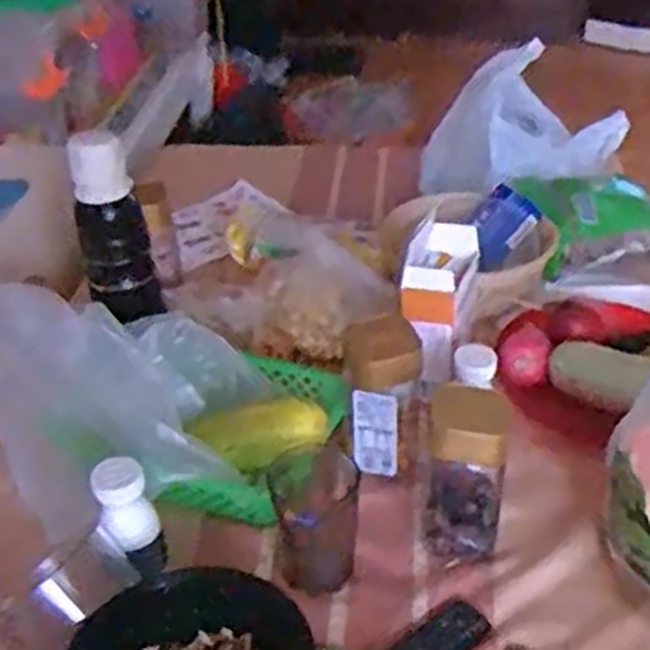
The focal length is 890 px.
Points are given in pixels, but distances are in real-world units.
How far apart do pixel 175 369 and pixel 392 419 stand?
20.6 centimetres

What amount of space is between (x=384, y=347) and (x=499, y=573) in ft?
0.708

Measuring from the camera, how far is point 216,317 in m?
0.961

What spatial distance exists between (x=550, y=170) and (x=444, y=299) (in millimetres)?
483

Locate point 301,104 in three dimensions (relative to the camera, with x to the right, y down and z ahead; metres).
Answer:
(-0.054, -0.527, 2.219)

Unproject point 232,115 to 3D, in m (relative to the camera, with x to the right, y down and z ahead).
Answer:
(-0.207, -0.471, 2.097)

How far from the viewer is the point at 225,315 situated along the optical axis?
958 millimetres

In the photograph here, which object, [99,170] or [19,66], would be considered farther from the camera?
[19,66]

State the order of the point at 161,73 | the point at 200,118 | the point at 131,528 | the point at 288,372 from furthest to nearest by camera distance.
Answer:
the point at 200,118, the point at 161,73, the point at 288,372, the point at 131,528

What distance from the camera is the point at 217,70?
2.025m

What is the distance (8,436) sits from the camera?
0.844 m

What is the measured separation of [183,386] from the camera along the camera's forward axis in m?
0.840

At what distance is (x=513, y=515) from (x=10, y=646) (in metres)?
0.421

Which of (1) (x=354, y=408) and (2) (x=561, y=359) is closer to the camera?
(1) (x=354, y=408)

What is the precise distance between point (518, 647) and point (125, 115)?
4.044 ft

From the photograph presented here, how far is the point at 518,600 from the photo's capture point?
70.0 centimetres

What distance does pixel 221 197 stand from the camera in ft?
4.330

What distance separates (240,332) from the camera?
0.954m

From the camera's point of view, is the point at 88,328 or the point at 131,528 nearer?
the point at 131,528

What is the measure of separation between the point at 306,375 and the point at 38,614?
1.098ft

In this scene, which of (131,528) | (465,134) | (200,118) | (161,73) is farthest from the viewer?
(200,118)

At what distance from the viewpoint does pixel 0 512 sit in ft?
2.678

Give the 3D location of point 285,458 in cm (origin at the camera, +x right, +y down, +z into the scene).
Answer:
(-3.3, 11.3, 75.3)
